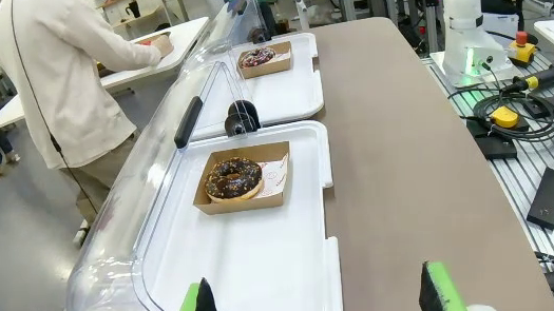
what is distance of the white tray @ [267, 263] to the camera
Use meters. 0.483 meters, roughly.
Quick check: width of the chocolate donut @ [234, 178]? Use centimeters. Around 8.9 centimeters, I'd say.
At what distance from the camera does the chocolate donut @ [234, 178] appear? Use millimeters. 592 millimeters.
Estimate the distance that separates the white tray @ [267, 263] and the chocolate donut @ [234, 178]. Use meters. Around 0.162 meters, point to point.
